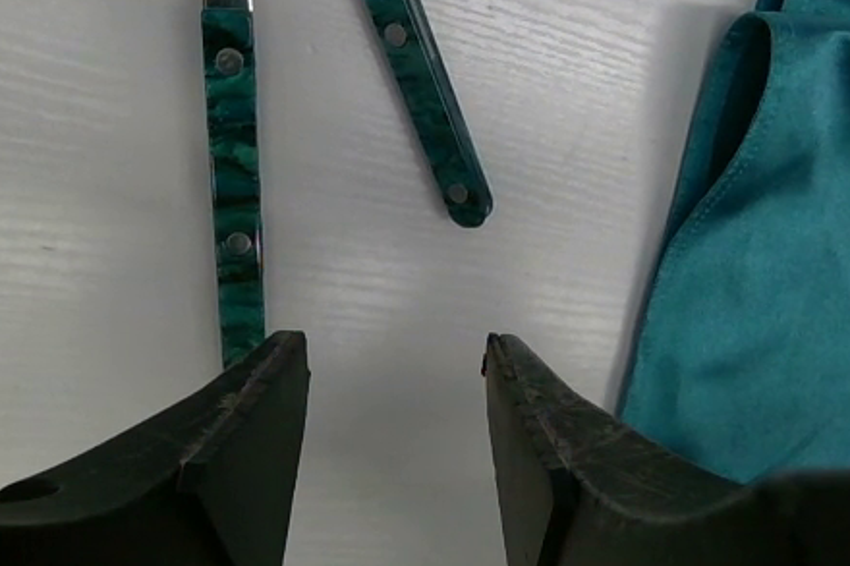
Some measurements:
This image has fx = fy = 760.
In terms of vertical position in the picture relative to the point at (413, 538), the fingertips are further up.
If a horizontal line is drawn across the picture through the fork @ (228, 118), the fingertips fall below it.
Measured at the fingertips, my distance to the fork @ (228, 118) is 3 inches.
